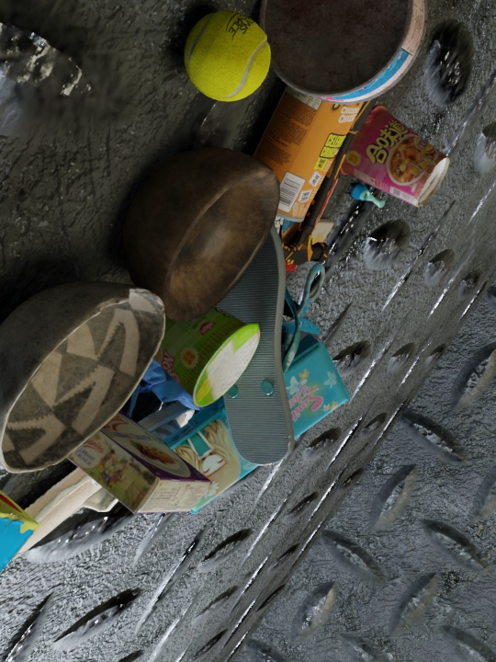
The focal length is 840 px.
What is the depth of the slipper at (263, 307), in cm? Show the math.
Edge pixels: (270, 229), (282, 458)
Physical size across the view ≈ 24.3 cm
Size in pixels = √((282 − 270)² + (458 − 229)²) = 229 px
Depth = focal length × physical size / size in pixels = 840 × 24.3 / 229 = 89.1 cm
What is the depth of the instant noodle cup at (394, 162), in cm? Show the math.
Edge pixels: (355, 135), (439, 185)
Physical size across the view ≈ 12.1 cm
Size in pixels = √((439 − 355)² + (185 − 135)²) = 98 px
Depth = focal length × physical size / size in pixels = 840 × 12.1 / 98 = 103.7 cm
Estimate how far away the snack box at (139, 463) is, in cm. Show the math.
Edge pixels: (93, 433), (189, 510)
Physical size across the view ≈ 11.9 cm
Size in pixels = √((189 − 93)² + (510 − 433)²) = 123 px
Depth = focal length × physical size / size in pixels = 840 × 11.9 / 123 = 81.3 cm
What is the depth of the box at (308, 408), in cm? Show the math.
Edge pixels: (191, 510), (349, 393)
Physical size across the view ≈ 22.8 cm
Size in pixels = √((349 − 191)² + (510 − 393)²) = 197 px
Depth = focal length × physical size / size in pixels = 840 × 22.8 / 197 = 97.2 cm
